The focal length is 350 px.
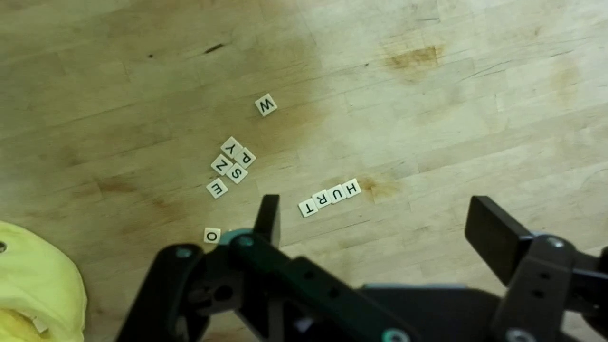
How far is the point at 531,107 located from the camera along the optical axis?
409 millimetres

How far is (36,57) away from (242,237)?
384mm

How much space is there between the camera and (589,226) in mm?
451

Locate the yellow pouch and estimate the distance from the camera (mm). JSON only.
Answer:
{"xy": [38, 270], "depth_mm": 378}

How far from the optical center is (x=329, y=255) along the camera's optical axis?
436 mm

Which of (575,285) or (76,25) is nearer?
(575,285)

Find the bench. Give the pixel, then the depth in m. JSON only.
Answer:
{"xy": [427, 118], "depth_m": 0.404}

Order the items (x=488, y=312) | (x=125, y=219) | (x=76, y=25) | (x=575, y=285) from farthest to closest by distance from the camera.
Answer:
1. (x=125, y=219)
2. (x=76, y=25)
3. (x=575, y=285)
4. (x=488, y=312)

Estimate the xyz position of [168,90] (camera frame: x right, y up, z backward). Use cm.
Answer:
(-14.9, 8.9, -37.7)

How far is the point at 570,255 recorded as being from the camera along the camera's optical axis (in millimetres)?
108

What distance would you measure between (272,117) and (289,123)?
0.065 feet

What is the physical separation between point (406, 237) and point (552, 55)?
0.874 feet

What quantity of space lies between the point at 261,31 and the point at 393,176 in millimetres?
222

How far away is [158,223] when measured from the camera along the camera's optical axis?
1.352ft

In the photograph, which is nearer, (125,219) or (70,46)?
(70,46)

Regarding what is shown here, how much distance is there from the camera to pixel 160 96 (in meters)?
0.378

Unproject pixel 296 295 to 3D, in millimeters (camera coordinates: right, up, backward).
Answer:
(-2, -30, -85)

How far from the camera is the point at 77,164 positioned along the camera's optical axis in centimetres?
39.0

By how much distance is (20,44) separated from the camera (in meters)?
0.358
